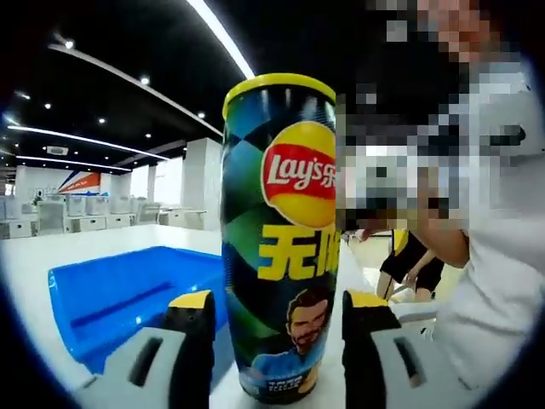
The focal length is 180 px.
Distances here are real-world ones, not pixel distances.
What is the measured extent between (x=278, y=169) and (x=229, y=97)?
0.163 ft

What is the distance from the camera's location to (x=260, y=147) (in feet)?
0.220

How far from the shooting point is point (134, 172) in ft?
16.584

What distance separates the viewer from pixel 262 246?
0.067 m

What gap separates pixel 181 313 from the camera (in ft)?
0.238

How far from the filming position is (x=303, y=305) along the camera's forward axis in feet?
0.225

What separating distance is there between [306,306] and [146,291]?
0.269 meters

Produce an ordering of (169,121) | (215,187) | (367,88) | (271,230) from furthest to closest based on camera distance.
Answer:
(215,187) > (169,121) > (367,88) > (271,230)

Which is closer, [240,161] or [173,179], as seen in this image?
[240,161]

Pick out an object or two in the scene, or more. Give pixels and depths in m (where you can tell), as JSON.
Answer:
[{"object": "blue box", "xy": [119, 293]}, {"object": "yellow lid", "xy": [278, 78], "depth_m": 0.064}]

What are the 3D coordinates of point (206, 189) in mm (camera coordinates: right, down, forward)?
(-1700, -427, 4013)

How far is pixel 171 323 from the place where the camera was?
0.202 ft

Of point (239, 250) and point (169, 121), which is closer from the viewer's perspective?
point (239, 250)

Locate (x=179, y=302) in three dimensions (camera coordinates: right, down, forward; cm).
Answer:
(-5.7, 5.5, 8.1)

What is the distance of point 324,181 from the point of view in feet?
0.233

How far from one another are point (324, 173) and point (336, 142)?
0.79 inches

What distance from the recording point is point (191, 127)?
12.027 ft

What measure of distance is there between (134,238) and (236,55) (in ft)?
6.718
